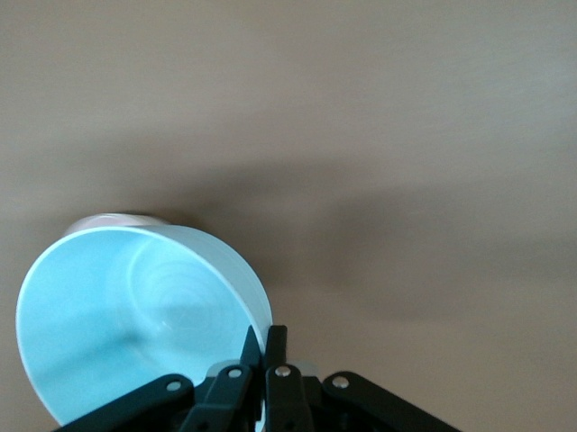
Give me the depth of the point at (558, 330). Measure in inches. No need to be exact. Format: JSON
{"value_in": 12}
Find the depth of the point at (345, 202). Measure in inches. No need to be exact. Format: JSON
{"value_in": 12}
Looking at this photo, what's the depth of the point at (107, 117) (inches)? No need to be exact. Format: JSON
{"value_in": 14}
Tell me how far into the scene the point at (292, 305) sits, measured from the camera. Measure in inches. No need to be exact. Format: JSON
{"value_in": 14}
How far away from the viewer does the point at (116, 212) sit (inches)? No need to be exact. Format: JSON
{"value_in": 14}
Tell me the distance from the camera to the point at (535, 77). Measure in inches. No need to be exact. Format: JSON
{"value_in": 10}
